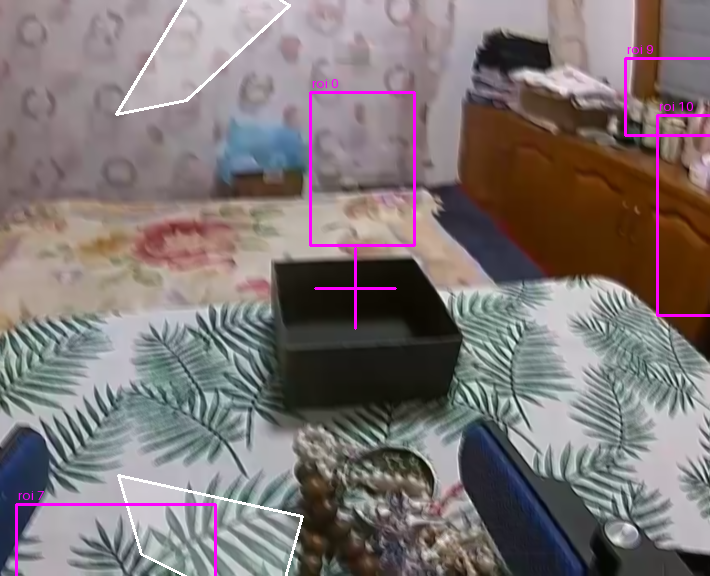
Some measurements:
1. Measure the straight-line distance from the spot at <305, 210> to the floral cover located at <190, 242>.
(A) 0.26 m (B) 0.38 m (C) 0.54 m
B
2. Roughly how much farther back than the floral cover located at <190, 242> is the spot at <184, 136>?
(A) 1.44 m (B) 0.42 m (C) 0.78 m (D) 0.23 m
C
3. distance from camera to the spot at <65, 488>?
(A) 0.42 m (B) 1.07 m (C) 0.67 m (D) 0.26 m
D
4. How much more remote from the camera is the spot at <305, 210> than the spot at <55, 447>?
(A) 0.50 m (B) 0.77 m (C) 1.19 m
C
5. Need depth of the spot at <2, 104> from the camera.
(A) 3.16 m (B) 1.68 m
B
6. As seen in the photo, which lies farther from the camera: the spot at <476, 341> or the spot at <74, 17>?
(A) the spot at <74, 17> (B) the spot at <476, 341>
A
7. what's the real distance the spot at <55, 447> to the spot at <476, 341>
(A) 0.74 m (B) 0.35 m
B
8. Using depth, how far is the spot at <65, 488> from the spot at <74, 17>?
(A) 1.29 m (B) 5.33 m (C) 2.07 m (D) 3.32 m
C
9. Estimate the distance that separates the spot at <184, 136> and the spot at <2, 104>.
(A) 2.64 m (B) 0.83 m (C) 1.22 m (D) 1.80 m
B
